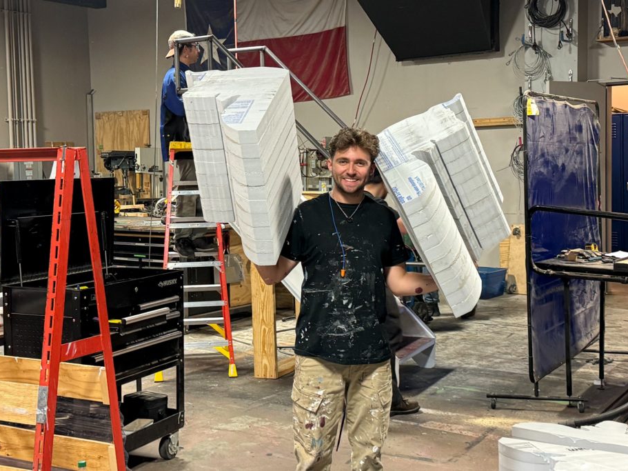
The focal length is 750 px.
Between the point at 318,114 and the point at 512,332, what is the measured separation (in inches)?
194

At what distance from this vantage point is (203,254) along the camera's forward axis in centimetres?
538

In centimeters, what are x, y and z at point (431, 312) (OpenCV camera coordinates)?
(111, 72, 707)

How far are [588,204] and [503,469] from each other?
106 inches

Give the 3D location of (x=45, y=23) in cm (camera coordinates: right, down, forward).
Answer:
(-443, -350, 1239)

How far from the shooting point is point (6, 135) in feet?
39.1

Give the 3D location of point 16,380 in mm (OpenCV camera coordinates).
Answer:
(-1177, 572, 2965)

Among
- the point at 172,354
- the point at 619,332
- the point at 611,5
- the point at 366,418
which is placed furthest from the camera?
the point at 611,5

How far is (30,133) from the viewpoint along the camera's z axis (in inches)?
473

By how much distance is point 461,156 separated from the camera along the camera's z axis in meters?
2.64

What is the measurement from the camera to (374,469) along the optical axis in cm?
264

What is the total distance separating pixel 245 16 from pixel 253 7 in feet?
0.69

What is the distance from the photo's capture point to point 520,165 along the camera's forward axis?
8.75 meters

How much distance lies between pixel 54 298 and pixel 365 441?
121cm

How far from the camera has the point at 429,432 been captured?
404cm

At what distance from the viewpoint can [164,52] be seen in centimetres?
1183

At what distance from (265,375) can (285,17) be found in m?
6.80

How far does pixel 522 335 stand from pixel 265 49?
10.8ft

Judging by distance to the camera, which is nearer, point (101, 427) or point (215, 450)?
point (101, 427)

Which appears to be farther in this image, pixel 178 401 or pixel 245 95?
pixel 178 401

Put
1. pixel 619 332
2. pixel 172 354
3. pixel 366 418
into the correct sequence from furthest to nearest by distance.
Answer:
pixel 619 332
pixel 172 354
pixel 366 418

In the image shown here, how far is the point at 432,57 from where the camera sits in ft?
31.1

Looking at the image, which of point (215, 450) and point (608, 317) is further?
point (608, 317)
